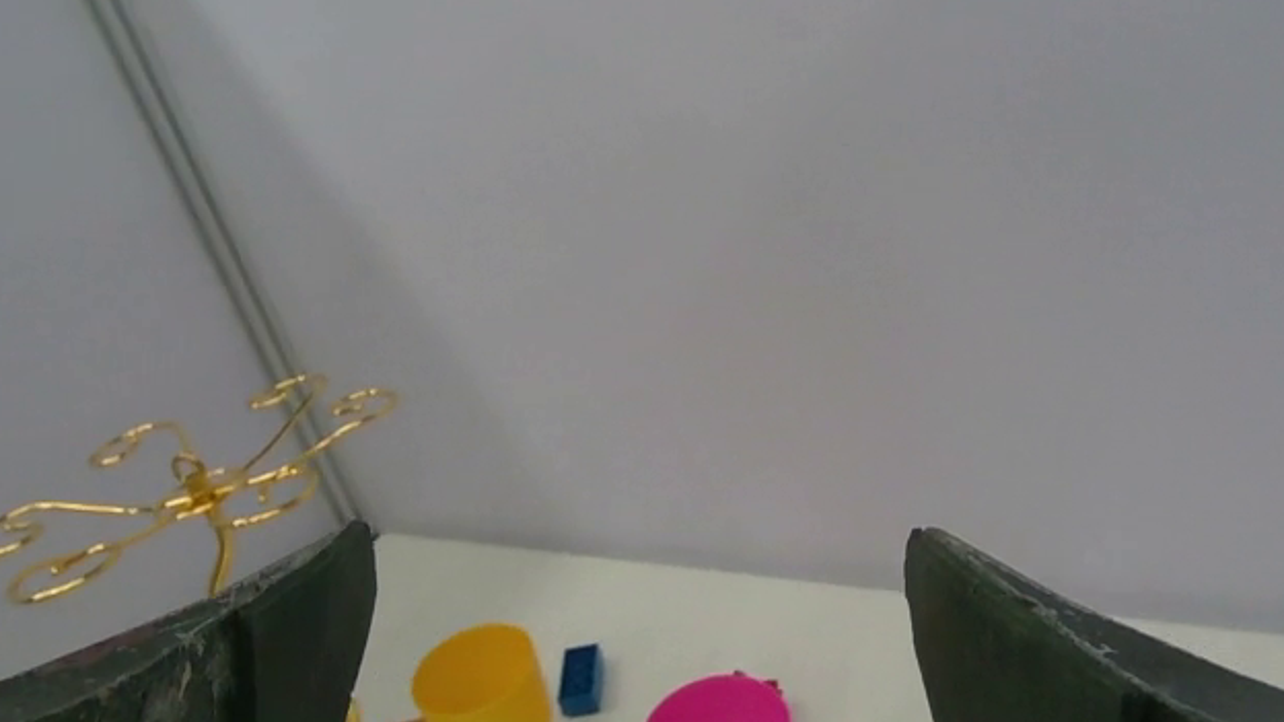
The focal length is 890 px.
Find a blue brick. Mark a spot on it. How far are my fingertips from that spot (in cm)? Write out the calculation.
Where the fingertips would meet: pixel (637, 546), depth ≈ 14.9 cm
Blue brick: pixel (585, 669), depth ≈ 75.9 cm
Ahead = object depth - fingertip depth = 75.9 - 14.9 = 61.0 cm
Right of the fingertips ≈ -6.1 cm
Down from the fingertips ≈ 18.9 cm
Straight-line distance = √(ahead² + right² + down²) = √(61.0² + (-6.1)² + 18.9²) = 64.2 cm
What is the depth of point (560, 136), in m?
0.72
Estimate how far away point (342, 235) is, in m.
0.90
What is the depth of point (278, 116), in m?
0.85
